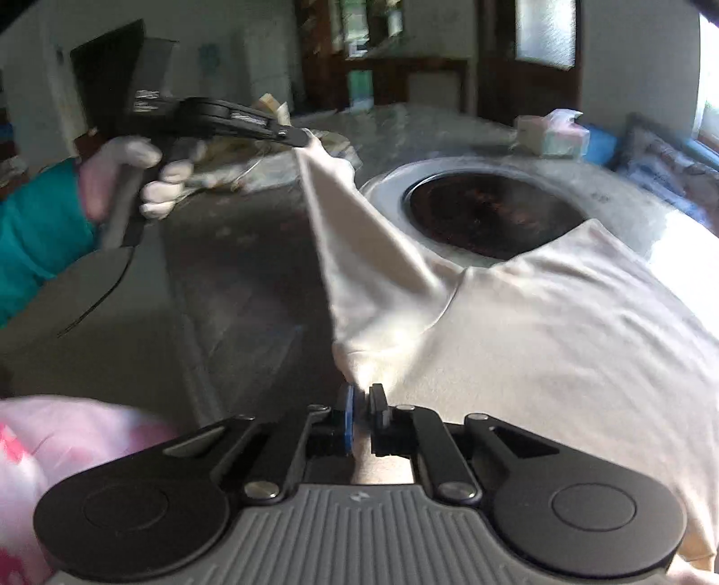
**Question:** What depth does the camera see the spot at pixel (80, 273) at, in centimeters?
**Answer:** The depth is 35.2 centimeters.

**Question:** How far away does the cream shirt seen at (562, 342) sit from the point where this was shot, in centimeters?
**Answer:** Maybe 20.5 centimeters.

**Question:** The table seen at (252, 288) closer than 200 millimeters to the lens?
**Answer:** No

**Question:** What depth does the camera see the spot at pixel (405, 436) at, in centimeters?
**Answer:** Roughly 9.4 centimeters from the viewpoint.

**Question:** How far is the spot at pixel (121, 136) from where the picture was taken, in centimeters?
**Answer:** The spot at pixel (121, 136) sits about 20.2 centimeters away.

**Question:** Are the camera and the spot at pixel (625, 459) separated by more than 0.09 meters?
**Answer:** Yes

